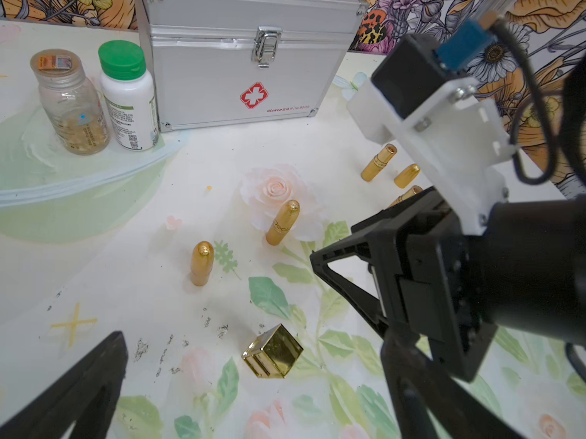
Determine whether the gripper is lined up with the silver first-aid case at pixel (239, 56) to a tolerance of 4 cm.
nope
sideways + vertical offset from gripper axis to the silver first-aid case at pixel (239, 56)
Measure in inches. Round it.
Move 1 in left and 4 in up.
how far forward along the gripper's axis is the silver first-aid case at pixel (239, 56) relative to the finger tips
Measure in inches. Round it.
Around 11 in forward.
